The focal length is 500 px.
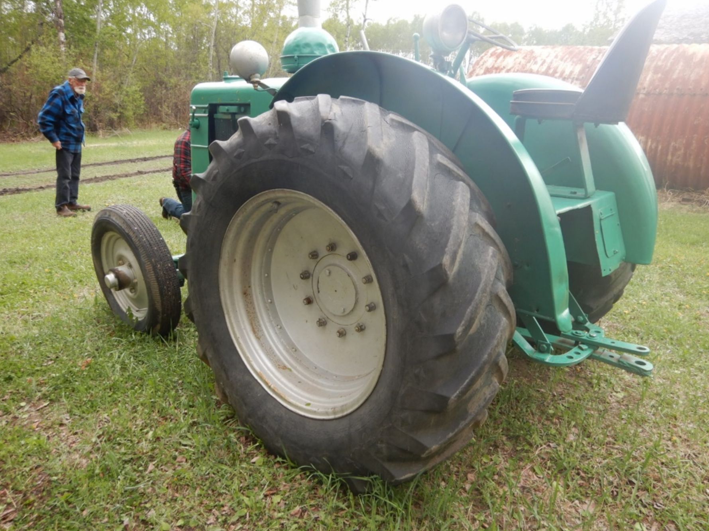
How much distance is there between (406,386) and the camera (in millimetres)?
1342

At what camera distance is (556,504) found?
169 cm

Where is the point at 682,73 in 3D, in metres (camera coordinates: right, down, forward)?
(5.14, -3.00, 7.62)

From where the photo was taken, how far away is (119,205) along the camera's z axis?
8.91ft

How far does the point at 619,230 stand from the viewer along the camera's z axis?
2008mm

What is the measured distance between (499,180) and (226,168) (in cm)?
90

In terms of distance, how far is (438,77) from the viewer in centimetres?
148

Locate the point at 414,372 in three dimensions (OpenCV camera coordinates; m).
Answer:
(0.16, 0.28, 1.32)

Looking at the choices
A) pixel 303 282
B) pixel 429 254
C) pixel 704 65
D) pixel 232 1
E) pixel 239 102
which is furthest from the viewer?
pixel 232 1

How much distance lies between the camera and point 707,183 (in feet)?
25.0

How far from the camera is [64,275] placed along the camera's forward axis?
3689 millimetres

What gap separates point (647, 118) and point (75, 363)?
870 centimetres

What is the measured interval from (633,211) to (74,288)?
3.45 metres

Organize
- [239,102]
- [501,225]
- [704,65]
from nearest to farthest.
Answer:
[501,225]
[239,102]
[704,65]

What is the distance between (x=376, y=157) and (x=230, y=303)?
3.14 feet

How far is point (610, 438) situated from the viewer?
2023mm

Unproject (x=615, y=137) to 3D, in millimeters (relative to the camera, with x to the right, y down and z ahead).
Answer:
(1091, -535, 2040)

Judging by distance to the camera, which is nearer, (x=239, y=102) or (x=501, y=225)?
(x=501, y=225)

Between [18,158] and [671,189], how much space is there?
43.3 ft

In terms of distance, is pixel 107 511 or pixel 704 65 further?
pixel 704 65

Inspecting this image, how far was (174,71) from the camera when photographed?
2392cm

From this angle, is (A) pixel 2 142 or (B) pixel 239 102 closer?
(B) pixel 239 102

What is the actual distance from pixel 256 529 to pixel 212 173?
1178 mm
